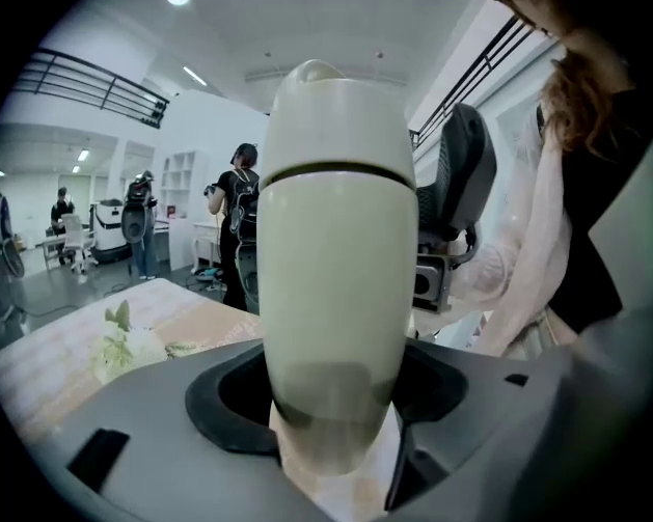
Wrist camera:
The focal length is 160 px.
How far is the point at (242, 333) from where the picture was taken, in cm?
29 cm
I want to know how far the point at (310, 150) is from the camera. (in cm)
9 cm
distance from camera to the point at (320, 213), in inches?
4 in
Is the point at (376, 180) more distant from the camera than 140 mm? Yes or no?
no
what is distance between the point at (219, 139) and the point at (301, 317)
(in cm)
321 cm
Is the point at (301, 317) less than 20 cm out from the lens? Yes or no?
yes
